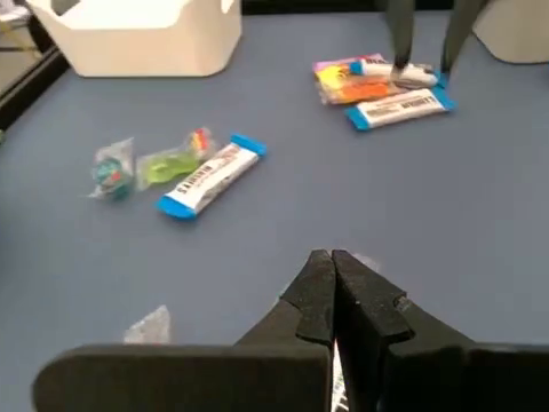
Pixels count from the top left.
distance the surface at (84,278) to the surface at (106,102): 22 cm.
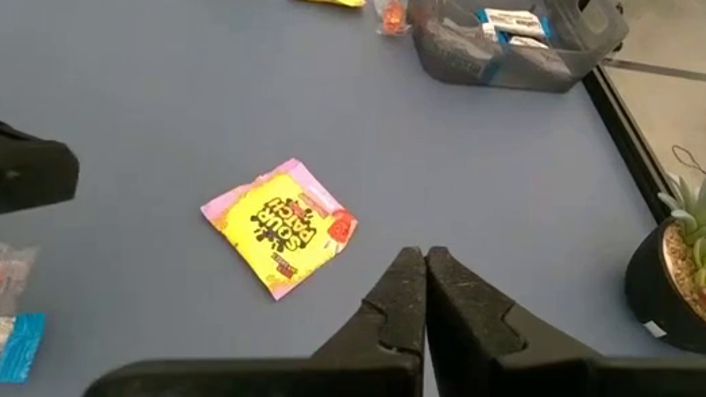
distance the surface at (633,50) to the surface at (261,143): 262 cm.
